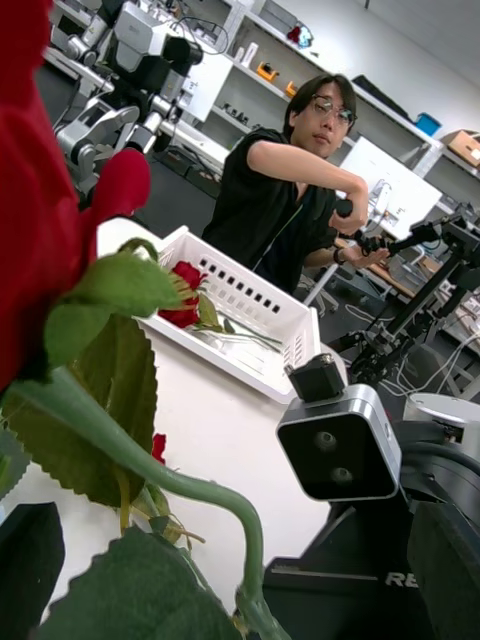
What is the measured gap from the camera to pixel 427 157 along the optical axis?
4.541 metres

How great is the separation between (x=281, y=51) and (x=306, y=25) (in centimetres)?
37.6

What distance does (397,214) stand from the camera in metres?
2.919

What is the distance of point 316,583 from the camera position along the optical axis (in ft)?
0.500

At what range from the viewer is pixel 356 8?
161.30 inches

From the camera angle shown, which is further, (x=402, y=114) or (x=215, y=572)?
(x=402, y=114)

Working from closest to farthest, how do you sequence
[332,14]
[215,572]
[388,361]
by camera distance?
[215,572], [388,361], [332,14]

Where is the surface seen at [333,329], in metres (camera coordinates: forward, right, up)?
(3.381, 0.823, -0.080)

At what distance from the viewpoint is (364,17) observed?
412.7cm

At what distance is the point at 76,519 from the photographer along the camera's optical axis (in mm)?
394

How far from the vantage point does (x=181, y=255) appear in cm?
88.5

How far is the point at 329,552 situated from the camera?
0.171 meters

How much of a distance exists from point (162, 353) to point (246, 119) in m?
4.533

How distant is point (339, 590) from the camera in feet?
0.479

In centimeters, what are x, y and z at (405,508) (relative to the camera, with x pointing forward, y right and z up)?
(18.1, 7.8, -8.8)

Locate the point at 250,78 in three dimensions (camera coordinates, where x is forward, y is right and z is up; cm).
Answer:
(432.6, 14.0, 269.3)

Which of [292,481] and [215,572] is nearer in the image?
[215,572]

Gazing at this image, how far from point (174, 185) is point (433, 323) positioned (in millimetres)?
3769

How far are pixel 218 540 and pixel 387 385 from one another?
9.610 ft

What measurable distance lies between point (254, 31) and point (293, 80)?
0.636 metres

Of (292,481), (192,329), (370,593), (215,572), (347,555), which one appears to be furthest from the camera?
(192,329)

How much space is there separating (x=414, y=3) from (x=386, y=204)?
109.45 inches

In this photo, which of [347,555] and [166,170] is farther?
[166,170]
